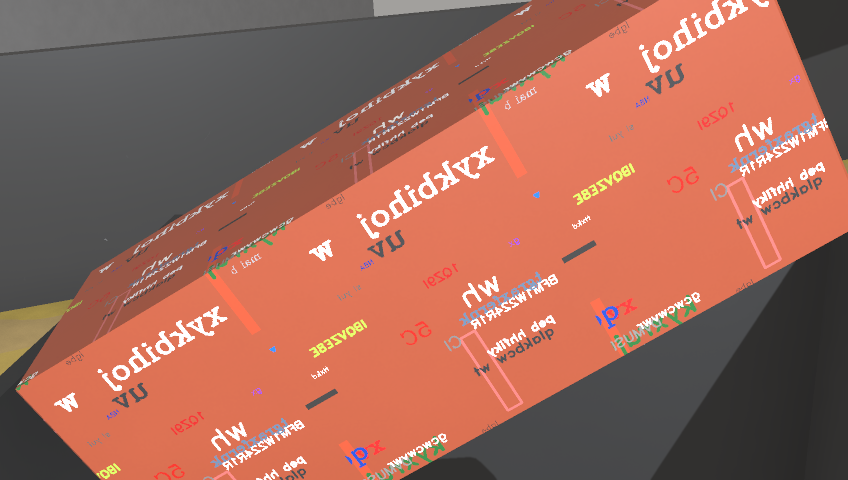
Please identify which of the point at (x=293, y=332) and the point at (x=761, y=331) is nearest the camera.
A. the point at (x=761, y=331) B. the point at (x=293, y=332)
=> B
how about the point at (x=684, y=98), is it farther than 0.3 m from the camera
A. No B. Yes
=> A
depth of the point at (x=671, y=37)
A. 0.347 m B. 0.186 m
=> B
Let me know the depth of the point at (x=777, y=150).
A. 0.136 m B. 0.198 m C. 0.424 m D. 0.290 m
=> B
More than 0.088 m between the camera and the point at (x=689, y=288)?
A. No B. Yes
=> B
